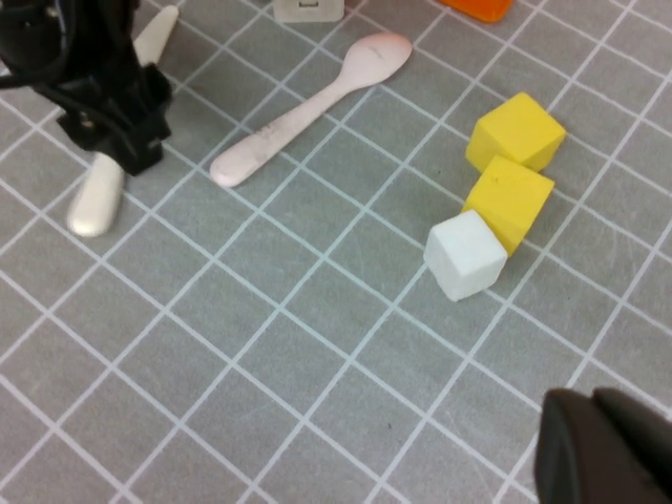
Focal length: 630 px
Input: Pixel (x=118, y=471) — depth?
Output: 31.9 cm
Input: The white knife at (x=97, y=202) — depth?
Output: 37.0 cm
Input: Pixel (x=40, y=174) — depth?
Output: 38.5 cm
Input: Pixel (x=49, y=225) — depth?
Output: 37.1 cm
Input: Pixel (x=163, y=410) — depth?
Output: 33.2 cm
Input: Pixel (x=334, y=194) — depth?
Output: 38.2 cm
